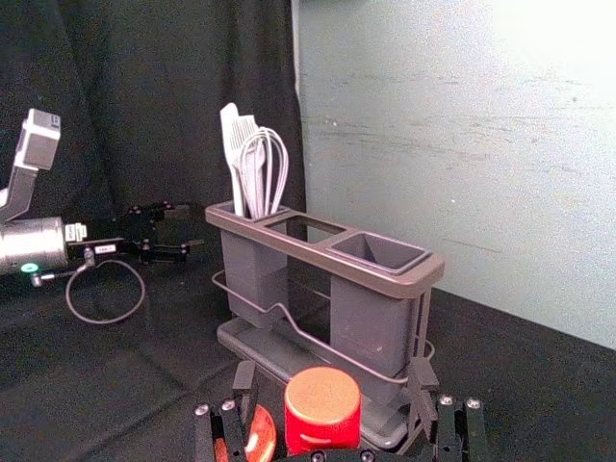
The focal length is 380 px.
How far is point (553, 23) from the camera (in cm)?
60.2
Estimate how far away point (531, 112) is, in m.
0.659
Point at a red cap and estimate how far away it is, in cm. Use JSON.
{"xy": [321, 395], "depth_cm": 14.2}
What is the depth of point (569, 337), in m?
0.440
